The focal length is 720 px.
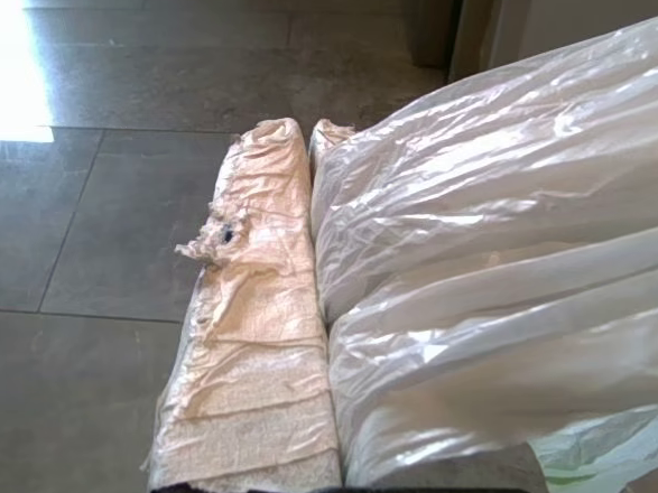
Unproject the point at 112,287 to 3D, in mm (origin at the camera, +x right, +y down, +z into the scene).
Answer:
(-283, 53, 925)

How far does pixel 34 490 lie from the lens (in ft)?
2.444

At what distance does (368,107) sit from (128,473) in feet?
2.270

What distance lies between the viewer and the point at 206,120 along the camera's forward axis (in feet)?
3.799

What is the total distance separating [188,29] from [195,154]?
37.1cm

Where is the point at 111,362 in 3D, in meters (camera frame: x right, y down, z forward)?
(-0.260, 0.138, 0.851)

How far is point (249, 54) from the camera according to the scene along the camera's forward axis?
1.296 metres

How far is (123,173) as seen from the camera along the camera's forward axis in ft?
3.500

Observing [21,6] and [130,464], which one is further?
[21,6]

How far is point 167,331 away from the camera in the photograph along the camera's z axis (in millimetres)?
881

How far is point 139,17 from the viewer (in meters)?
1.372

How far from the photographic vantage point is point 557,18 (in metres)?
0.985

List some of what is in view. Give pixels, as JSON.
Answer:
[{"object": "trash bag", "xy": [620, 208]}]

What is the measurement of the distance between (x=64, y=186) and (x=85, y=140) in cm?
10.9

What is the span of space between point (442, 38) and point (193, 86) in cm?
42.9

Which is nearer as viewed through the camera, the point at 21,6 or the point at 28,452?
the point at 28,452

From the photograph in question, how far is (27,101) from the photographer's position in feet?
3.866
